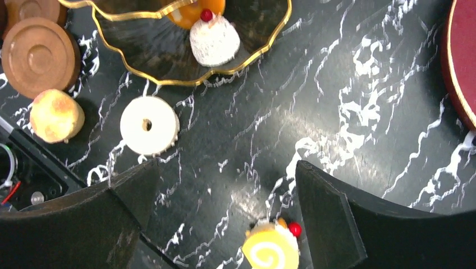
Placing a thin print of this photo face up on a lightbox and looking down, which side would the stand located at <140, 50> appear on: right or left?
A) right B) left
B
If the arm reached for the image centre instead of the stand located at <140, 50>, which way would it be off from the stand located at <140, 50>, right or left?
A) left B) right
B
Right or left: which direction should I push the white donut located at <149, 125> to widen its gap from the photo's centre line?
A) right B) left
B
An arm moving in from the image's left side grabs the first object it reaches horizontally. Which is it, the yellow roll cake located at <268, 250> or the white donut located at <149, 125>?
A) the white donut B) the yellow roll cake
A
